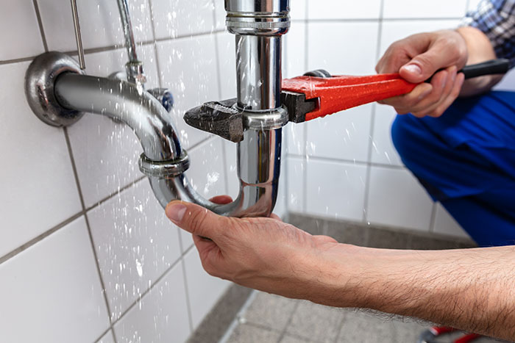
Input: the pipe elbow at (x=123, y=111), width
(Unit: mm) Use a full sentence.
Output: A gripper closing on the pipe elbow at (x=123, y=111) needs an opening of about 30 mm.
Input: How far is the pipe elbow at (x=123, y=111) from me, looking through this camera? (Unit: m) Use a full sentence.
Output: In this image, the depth of the pipe elbow at (x=123, y=111) is roughly 0.436 m.
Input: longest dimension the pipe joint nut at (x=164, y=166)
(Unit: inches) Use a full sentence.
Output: In the real world, the longest dimension of the pipe joint nut at (x=164, y=166) is about 1.6 in.
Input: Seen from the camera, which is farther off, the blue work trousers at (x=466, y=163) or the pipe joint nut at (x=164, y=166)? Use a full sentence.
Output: Of the blue work trousers at (x=466, y=163) and the pipe joint nut at (x=164, y=166), the one farther from the camera is the blue work trousers.
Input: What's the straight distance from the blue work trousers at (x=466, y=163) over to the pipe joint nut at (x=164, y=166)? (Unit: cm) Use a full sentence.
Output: Measured in 3D, the distance from the blue work trousers at (x=466, y=163) to the pipe joint nut at (x=164, y=166) is 47.9 cm.
